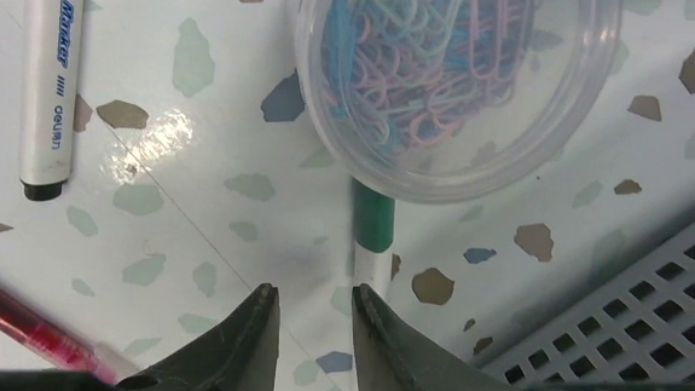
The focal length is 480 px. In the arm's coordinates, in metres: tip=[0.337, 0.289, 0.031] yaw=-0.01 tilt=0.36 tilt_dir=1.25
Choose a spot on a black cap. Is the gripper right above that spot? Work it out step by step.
Black cap: at (38, 193)
Spot straight below the gripper: (307, 259)
Gap right in the picture ≈ -0.076 m
Gap up in the picture ≈ 0.034 m
Picture right, in the arm's axes = (cos(yaw), sin(yaw)) = (cos(-0.01), sin(-0.01)) = (1.000, -0.010)
Picture up, in the arm's axes = (-sin(yaw), cos(yaw)) = (0.010, 1.000)
Move = gap right * picture right + gap up * picture up = -0.076 * (1.000, -0.010) + 0.034 * (0.010, 1.000) = (-0.076, 0.035) m
Goal = tip + move = (0.337, 0.289) + (-0.076, 0.035) = (0.261, 0.324) m
Length of the move = sqrt((-0.076)^2 + 0.035^2) = 0.084 m
Lined up (within 0.02 m)? 0.084 >= 0.02, so no
